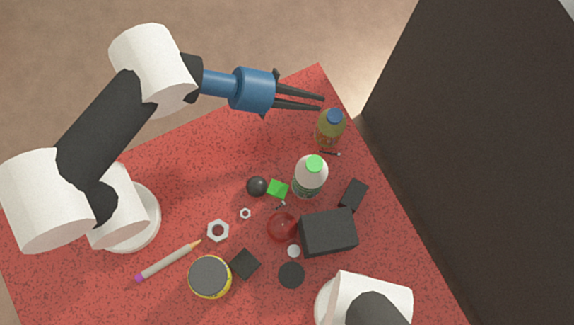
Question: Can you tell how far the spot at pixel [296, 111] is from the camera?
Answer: 1125 mm

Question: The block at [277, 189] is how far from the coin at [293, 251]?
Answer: 123 mm

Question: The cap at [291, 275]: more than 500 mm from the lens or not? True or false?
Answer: true

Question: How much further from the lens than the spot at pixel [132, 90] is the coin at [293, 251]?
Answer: 240 mm

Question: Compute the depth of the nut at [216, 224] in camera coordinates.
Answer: 1036 mm

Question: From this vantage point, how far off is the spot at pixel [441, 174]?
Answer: 1435 mm

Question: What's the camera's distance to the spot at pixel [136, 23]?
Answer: 1842 mm

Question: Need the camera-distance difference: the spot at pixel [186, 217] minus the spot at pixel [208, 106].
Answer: -722 mm

